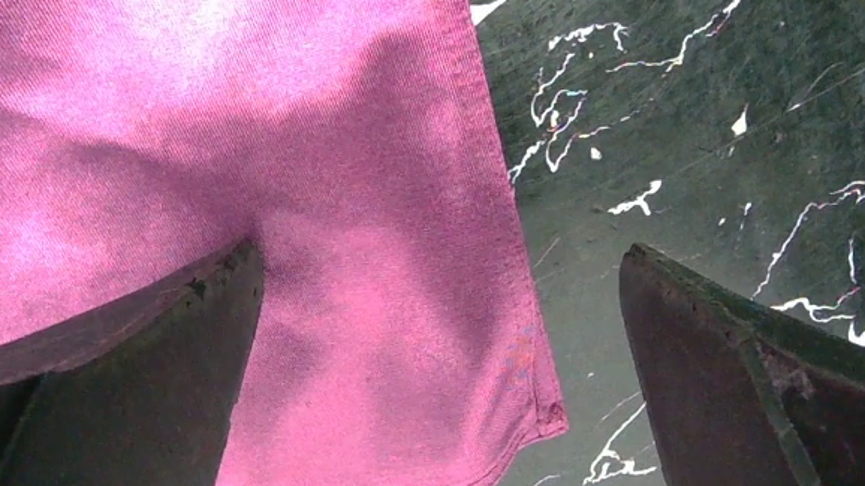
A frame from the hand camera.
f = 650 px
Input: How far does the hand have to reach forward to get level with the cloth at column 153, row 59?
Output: 20 millimetres.
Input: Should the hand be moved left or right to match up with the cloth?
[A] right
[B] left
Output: B
